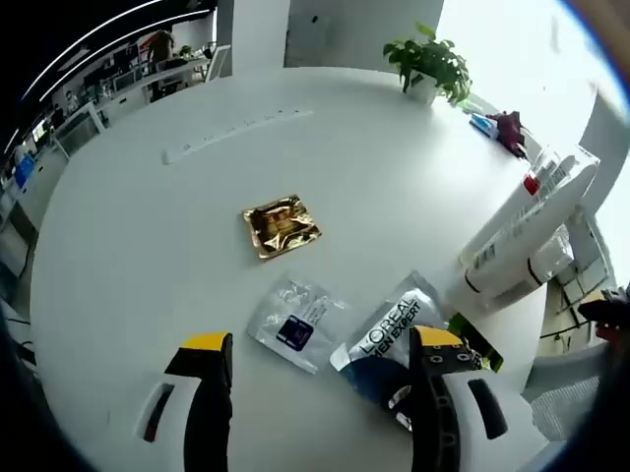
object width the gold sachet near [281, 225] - 64 mm
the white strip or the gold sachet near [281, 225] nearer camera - The gold sachet
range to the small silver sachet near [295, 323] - 153 mm
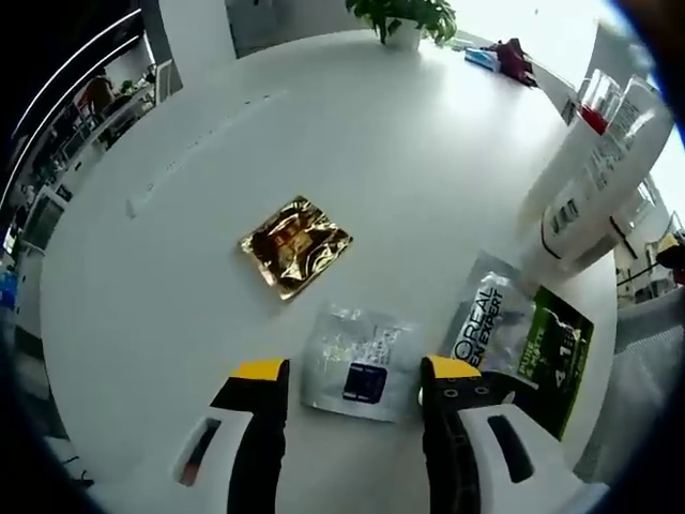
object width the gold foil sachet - 65 mm
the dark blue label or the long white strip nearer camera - The dark blue label
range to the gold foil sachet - 158 mm
